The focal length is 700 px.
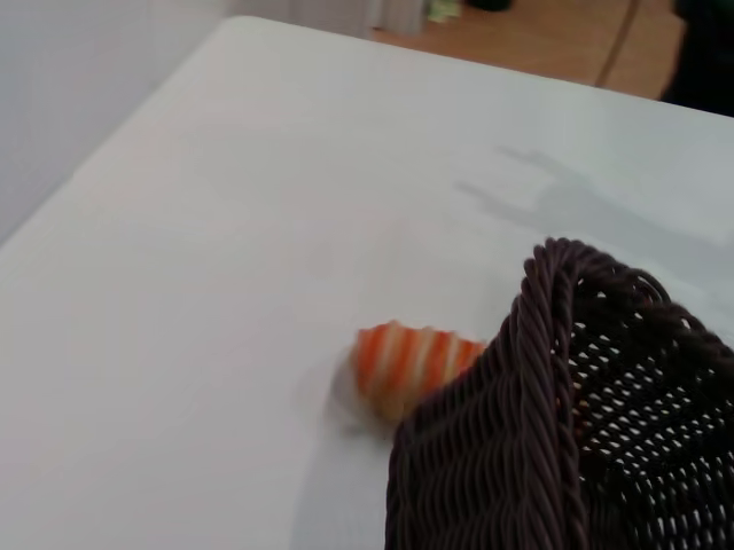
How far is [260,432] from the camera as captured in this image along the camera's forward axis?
42.9 centimetres

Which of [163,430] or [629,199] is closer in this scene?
[163,430]

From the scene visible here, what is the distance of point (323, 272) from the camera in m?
0.530

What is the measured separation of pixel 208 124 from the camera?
65.8 centimetres

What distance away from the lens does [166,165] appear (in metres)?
0.609

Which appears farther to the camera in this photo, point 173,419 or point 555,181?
point 555,181

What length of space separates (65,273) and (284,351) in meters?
0.176

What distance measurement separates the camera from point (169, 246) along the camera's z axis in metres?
0.539

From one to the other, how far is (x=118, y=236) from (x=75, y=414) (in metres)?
0.162

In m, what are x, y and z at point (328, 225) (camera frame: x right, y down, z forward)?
(-0.025, -0.043, 0.569)

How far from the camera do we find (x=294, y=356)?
1.547 ft

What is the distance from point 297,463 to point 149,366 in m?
0.121

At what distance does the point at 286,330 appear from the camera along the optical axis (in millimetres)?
488

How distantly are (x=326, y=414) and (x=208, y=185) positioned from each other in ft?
0.821

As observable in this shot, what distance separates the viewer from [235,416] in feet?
1.430

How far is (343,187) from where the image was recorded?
0.604 meters

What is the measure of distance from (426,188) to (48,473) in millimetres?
368

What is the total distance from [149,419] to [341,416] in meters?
0.117

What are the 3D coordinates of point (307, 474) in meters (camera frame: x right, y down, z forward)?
(-0.030, 0.116, 0.411)

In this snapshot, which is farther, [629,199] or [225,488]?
[629,199]

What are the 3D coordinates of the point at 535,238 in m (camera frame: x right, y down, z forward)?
(0.143, -0.032, 0.572)
